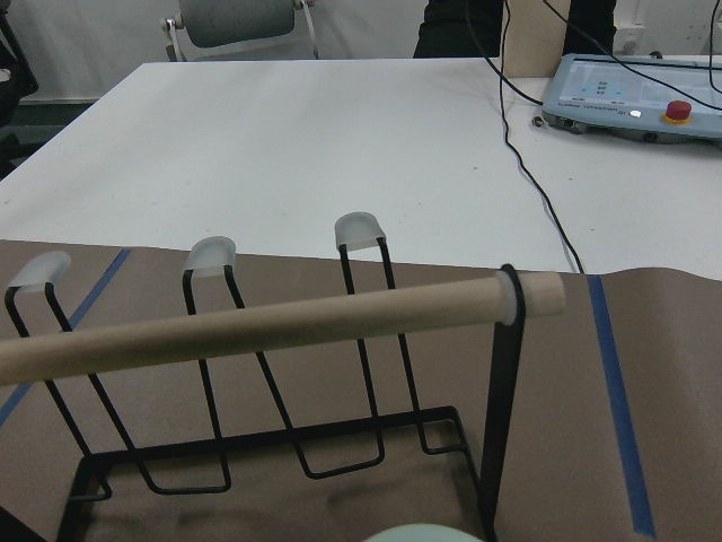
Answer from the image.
Could you check which is nearer to the camera, the spot at (243, 37) or the wooden dowel located at (283, 328)?
[a] the wooden dowel located at (283, 328) [b] the spot at (243, 37)
Answer: [a] the wooden dowel located at (283, 328)
In this image, which is closer: the spot at (482, 428) or the spot at (543, 132)?
[a] the spot at (482, 428) [b] the spot at (543, 132)
Answer: [a] the spot at (482, 428)
Find the distance between the spot at (105, 254) and the camera.
[a] 35 in [b] 19 in [c] 10 in [d] 65 in
Answer: [b] 19 in
What's the camera depth reading for the spot at (605, 84)?
[a] 49 in [b] 21 in [c] 32 in
Answer: [c] 32 in
Report the depth difference of the spot at (431, 145) with respect to the spot at (680, 357).
[a] 8 in [b] 71 in [c] 17 in [d] 35 in
Answer: [c] 17 in
